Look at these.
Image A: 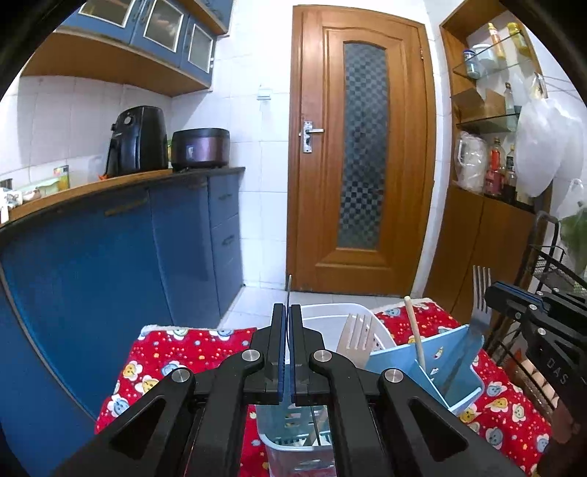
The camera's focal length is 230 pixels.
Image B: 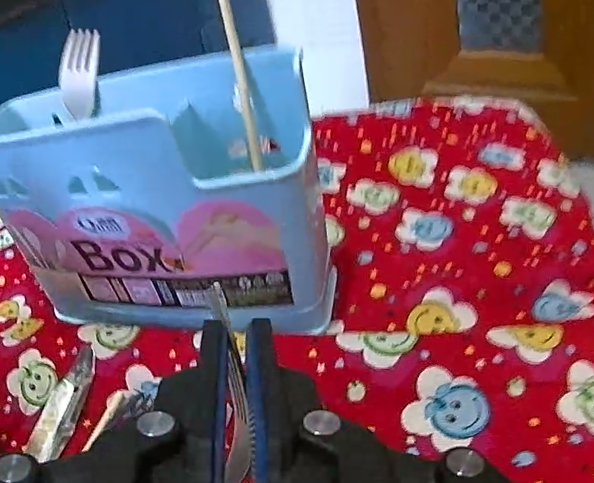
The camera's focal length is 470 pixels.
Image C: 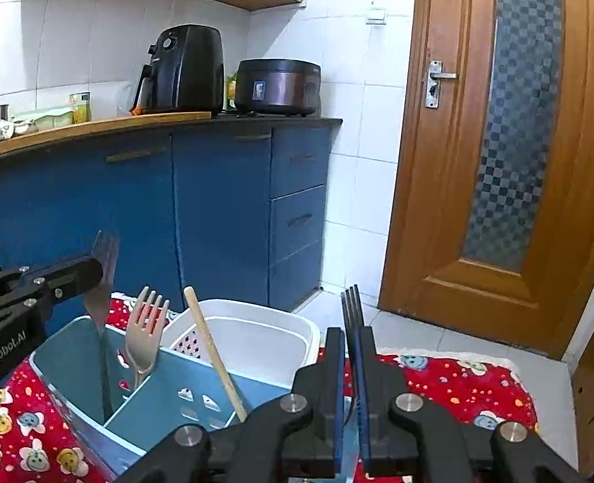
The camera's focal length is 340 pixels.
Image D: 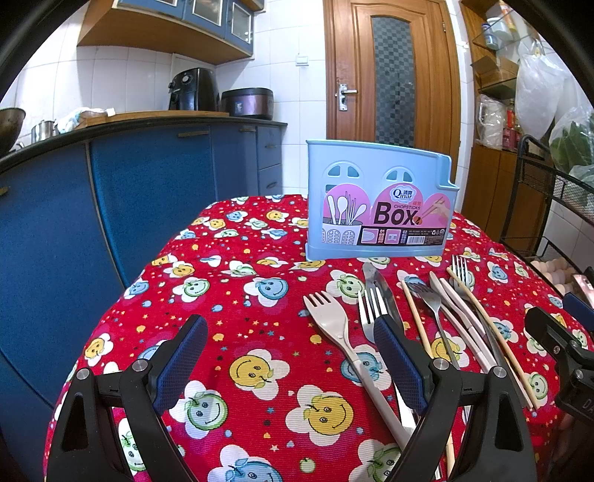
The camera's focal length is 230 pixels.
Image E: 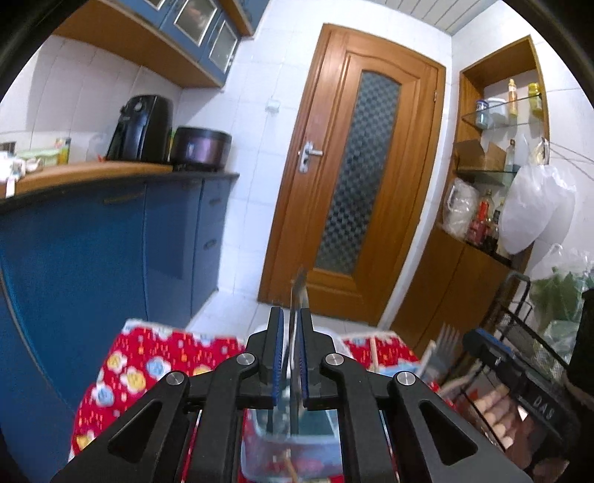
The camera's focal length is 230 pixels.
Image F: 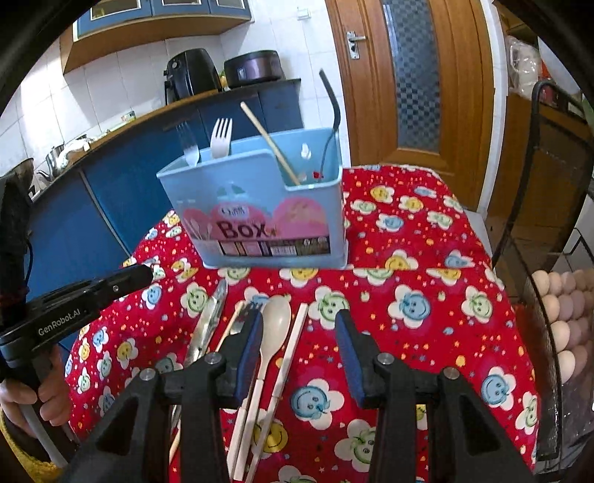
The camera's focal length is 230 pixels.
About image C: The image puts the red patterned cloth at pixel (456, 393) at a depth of 12 in.
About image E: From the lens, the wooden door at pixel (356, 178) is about 48 in away.
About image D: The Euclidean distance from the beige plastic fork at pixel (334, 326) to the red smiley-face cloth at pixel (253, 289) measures 3 in.
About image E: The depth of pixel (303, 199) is 50 in.
